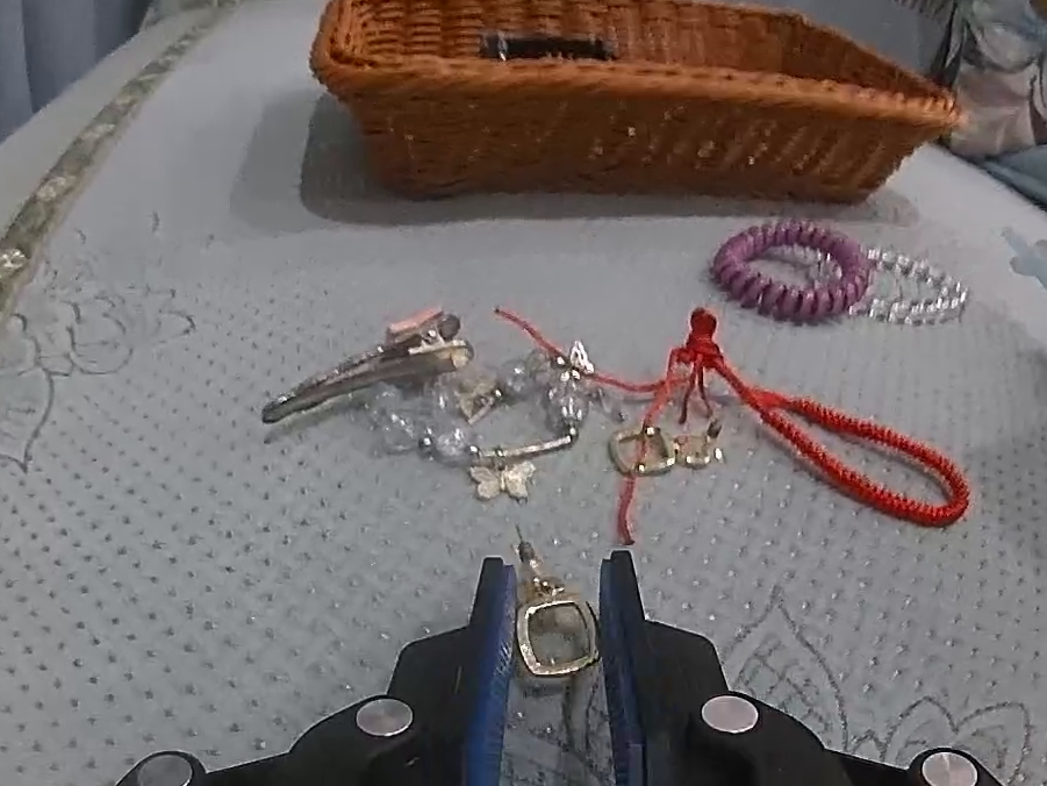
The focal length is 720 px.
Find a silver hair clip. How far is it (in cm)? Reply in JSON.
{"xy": [422, 344], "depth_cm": 17.6}
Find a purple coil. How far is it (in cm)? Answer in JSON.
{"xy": [790, 302], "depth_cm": 22.4}
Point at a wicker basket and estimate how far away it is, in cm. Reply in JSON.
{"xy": [719, 98], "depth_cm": 24.2}
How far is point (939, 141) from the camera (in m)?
0.517
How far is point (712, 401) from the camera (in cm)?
19.4
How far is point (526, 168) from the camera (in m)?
0.271
